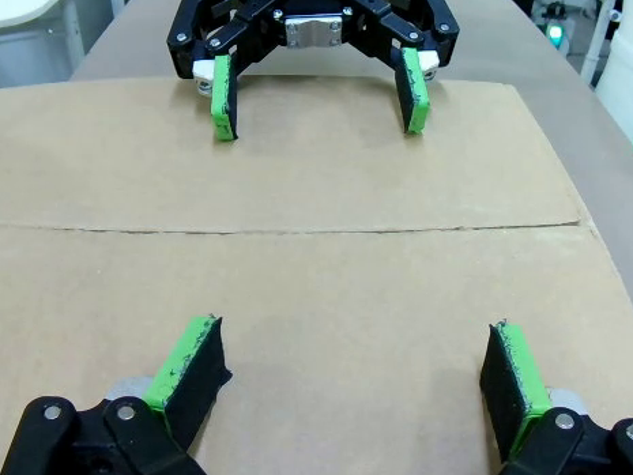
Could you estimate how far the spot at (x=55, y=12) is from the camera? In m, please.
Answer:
That's 0.871 meters.
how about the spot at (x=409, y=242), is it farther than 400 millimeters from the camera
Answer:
no
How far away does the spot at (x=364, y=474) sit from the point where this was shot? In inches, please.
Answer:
It's roughly 4.7 inches from the lens.
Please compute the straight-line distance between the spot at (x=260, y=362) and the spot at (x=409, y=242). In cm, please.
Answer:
~7.8 centimeters
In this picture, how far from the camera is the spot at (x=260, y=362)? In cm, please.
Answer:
Close to 14.4 centimeters.
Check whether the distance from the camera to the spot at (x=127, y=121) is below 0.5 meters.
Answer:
yes
